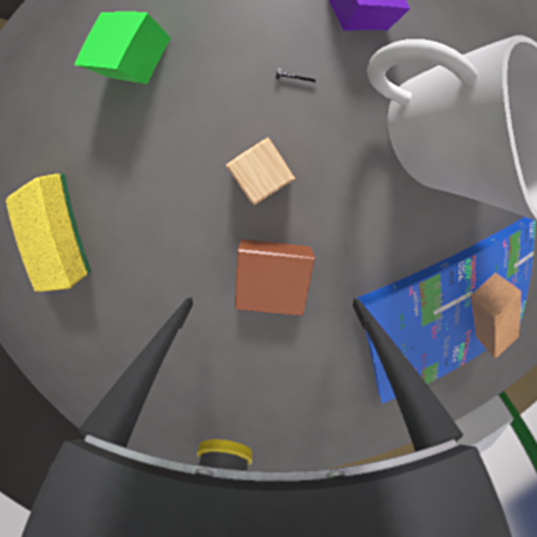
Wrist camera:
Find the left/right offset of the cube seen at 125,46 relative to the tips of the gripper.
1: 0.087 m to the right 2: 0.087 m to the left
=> 2
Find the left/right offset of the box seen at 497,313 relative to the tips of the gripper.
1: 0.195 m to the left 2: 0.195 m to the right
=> 2
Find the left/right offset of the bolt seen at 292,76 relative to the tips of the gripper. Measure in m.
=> 0.012 m to the right.
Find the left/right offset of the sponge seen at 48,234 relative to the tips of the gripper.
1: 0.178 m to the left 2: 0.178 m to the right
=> 1
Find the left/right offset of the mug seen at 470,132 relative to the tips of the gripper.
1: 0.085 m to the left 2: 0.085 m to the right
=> 2
